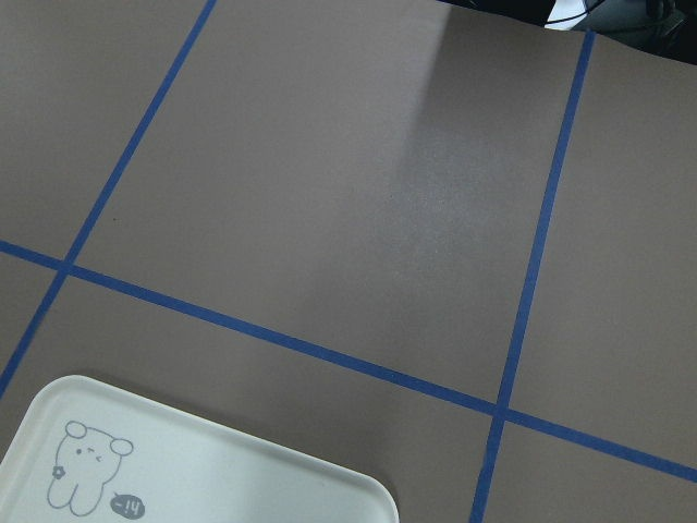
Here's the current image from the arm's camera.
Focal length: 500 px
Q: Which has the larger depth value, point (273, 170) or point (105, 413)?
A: Given point (273, 170) and point (105, 413), the farther one from the lens is point (273, 170).
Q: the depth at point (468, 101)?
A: From the viewpoint of this photo, point (468, 101) is 50.8 cm away.
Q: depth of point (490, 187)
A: Judging by eye, point (490, 187) is 47.7 cm from the camera.
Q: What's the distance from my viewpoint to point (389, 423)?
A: The camera's distance to point (389, 423) comes out to 41.0 cm.
